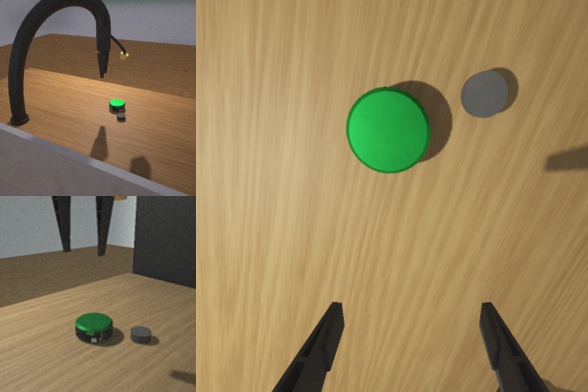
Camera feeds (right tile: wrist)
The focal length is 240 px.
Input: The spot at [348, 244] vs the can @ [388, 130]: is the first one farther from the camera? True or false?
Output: True
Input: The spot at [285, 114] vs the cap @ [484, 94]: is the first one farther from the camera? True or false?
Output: True
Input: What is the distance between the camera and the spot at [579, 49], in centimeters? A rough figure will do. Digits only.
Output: 23
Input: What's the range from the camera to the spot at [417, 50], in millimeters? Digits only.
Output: 246
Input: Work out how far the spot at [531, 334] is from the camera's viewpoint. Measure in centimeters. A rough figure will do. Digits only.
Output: 37
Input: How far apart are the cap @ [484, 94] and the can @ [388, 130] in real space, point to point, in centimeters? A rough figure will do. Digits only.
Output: 10
